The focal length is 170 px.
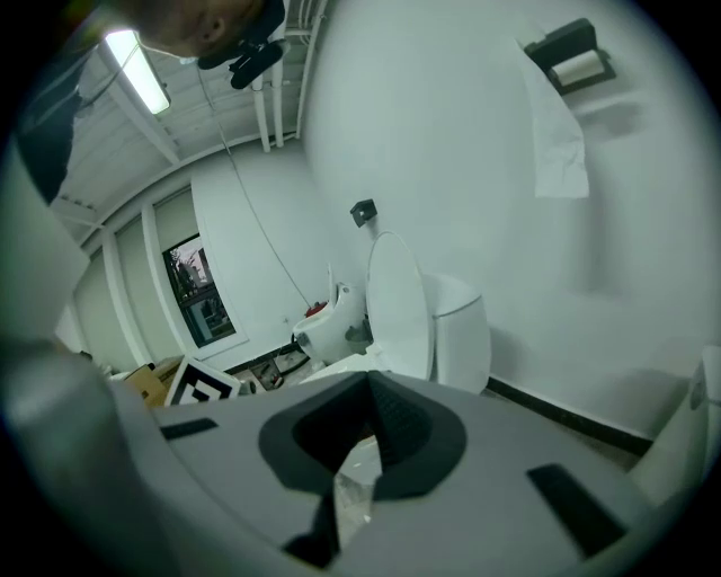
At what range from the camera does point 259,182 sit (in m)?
1.731

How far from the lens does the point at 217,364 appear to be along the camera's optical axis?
5.337ft

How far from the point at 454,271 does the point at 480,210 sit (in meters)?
0.275

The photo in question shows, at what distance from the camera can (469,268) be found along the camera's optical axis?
0.597 metres

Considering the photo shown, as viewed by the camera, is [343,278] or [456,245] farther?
[343,278]

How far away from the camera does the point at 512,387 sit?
53.4 centimetres

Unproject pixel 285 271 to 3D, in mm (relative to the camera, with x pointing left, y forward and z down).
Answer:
(972, 1911, -185)

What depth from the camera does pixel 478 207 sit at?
465 millimetres

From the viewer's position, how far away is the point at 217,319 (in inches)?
71.09

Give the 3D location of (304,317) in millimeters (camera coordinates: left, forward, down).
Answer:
(768, 2009, 381)

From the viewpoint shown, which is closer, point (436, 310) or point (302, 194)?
point (436, 310)

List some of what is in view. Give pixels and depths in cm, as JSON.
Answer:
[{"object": "toilet", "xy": [428, 328], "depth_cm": 34.7}]

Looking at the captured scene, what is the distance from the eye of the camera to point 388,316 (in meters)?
0.546

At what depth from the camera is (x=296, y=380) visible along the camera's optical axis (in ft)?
4.325

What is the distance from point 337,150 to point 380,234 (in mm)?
1133

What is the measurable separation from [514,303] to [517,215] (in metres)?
0.288

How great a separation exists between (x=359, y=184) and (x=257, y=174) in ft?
5.487

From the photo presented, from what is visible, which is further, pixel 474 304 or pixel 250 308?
pixel 250 308
